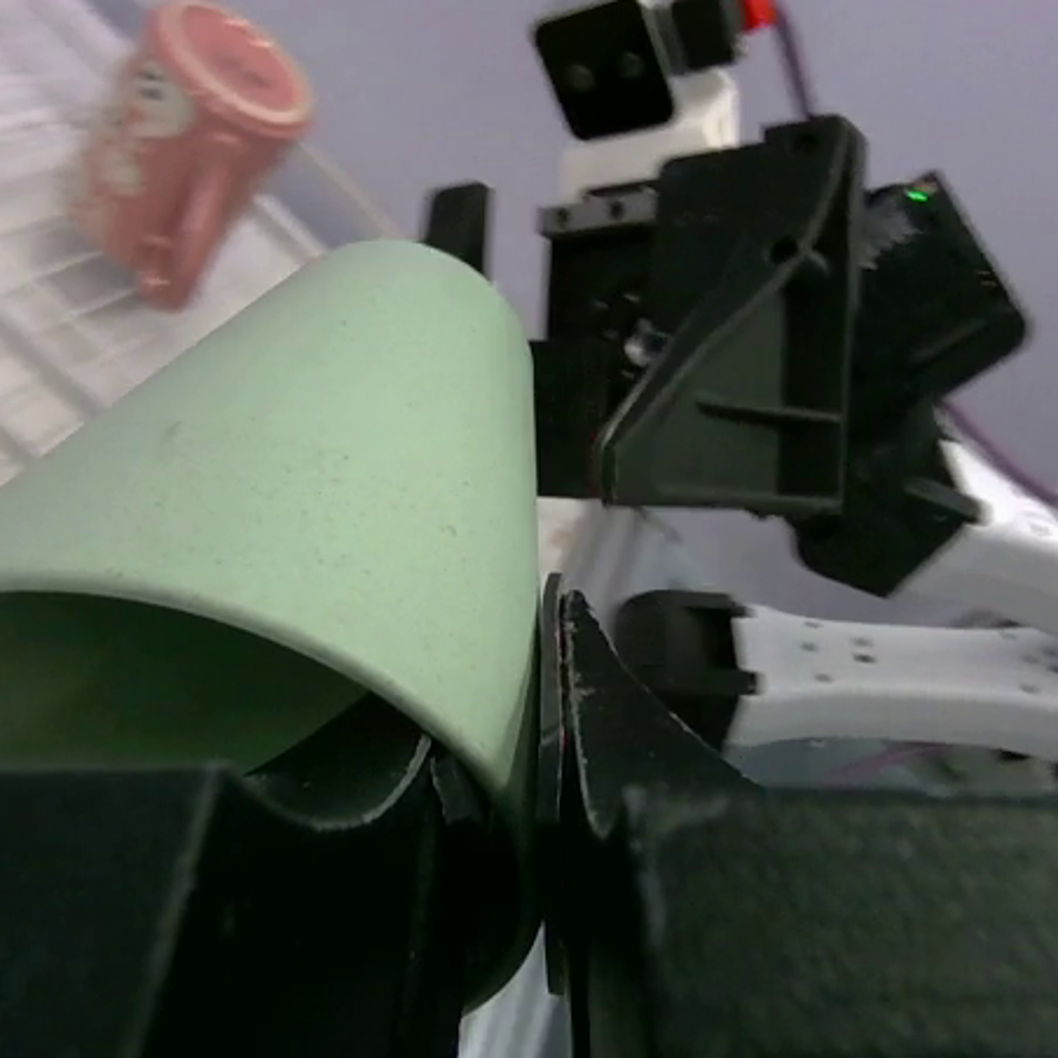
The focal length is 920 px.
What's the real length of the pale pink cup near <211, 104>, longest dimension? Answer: 13.8 centimetres.
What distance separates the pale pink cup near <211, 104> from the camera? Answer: 41.5 centimetres.
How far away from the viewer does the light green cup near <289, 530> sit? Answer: 9.1 centimetres.
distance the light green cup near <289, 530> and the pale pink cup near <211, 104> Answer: 39.7 centimetres.
